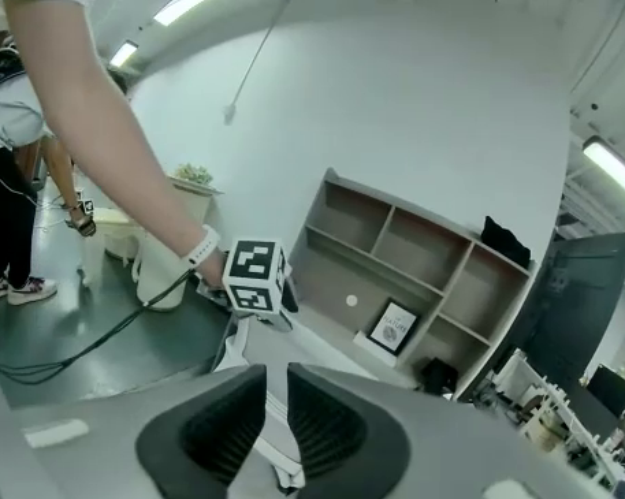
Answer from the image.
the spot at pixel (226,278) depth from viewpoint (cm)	22
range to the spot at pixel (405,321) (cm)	82
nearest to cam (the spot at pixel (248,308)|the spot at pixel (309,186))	spot at pixel (248,308)
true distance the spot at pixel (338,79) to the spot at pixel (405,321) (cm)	124
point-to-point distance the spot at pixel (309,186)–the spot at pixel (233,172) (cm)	57
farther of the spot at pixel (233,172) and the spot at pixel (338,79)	spot at pixel (233,172)
